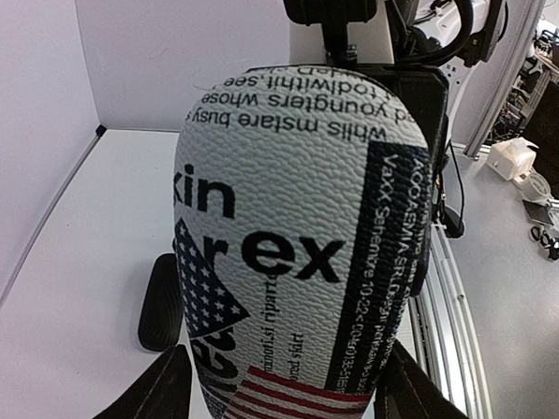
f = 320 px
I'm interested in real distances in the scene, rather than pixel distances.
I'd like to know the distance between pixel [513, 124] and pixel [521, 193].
207.5 cm
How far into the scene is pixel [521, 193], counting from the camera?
72.4 cm
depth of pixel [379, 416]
8.0 cm
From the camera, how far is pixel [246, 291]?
7.4 cm
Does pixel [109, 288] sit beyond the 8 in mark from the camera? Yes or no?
Yes
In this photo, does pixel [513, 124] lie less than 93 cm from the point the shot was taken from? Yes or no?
No
